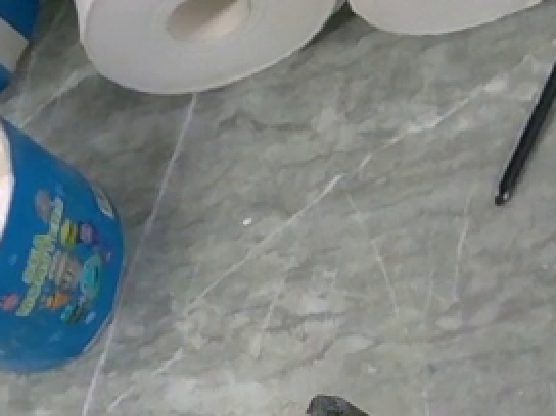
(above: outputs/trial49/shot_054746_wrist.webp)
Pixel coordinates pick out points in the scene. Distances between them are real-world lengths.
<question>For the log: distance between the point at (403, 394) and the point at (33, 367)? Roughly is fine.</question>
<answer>about 174 millimetres</answer>
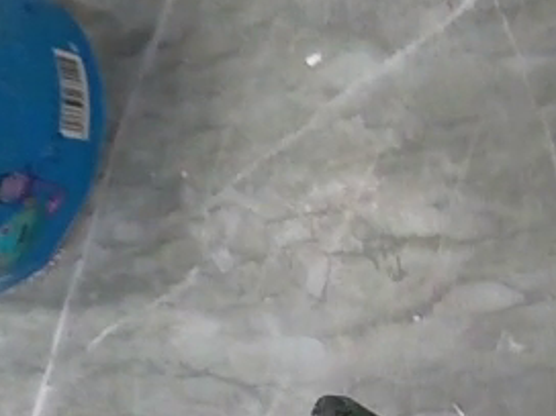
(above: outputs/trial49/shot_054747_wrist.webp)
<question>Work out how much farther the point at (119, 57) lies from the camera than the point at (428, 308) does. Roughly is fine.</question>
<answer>about 36 millimetres</answer>
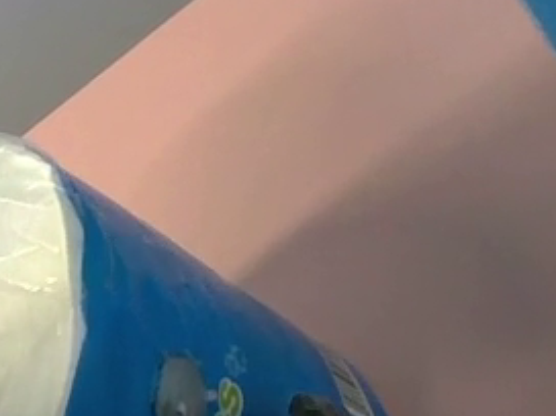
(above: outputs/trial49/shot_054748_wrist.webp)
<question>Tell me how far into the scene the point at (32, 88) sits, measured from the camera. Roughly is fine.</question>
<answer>about 413 millimetres</answer>
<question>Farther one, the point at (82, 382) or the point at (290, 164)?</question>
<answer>the point at (290, 164)</answer>
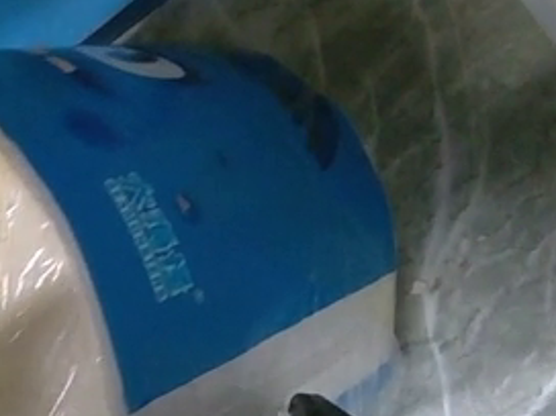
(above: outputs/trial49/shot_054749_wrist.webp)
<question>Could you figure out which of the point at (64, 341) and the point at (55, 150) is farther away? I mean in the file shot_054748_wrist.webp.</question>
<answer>the point at (55, 150)</answer>
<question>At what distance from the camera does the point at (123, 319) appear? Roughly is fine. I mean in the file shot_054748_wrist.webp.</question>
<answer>about 128 millimetres</answer>
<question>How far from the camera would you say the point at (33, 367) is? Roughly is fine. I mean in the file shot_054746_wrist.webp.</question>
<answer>about 415 millimetres</answer>
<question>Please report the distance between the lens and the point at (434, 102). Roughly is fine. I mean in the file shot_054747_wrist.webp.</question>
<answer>about 235 millimetres</answer>
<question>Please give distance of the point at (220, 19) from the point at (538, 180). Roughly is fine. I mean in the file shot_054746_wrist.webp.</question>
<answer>about 150 millimetres</answer>
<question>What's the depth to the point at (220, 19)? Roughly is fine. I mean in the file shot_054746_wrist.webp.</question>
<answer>about 407 millimetres</answer>
